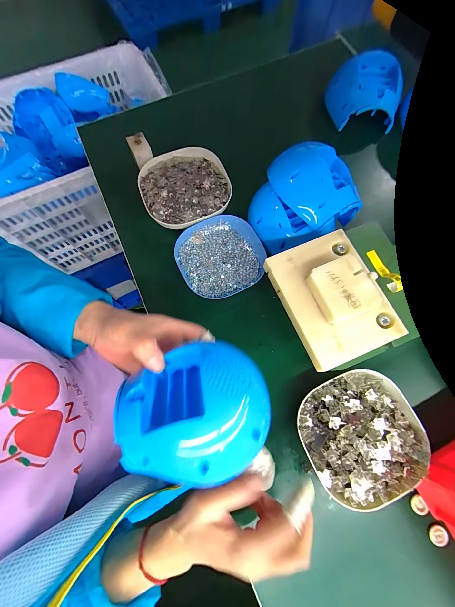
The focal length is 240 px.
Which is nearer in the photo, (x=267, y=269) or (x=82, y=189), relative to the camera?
(x=267, y=269)

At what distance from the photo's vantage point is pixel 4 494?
0.171m

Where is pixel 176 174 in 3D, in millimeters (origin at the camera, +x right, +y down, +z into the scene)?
(-83, -208, 390)

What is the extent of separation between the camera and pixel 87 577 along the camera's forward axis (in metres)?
0.222

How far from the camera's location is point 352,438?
0.276 metres

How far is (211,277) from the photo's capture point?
36.6 centimetres

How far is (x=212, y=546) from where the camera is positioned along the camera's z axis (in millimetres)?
211

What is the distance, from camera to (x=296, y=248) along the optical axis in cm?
30.4

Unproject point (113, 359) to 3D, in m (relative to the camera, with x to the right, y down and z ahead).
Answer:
(-0.135, 0.066, 0.275)

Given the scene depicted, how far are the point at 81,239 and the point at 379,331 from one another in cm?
73.4

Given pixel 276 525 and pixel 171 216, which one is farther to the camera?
pixel 171 216

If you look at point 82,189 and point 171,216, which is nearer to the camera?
point 171,216

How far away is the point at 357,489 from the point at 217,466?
18.5 centimetres

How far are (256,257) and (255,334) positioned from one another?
0.120m

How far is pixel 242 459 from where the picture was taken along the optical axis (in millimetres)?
205

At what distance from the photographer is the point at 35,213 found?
529 mm

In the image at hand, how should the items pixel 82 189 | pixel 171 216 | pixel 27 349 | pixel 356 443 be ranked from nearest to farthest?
pixel 27 349, pixel 356 443, pixel 171 216, pixel 82 189

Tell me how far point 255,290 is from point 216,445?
0.209m

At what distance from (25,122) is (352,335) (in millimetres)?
889

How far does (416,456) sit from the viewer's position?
276 mm

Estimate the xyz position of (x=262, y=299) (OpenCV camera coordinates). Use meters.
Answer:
(0.051, -0.004, 0.353)

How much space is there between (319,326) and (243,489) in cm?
18.1

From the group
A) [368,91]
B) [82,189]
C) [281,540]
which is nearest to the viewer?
[281,540]
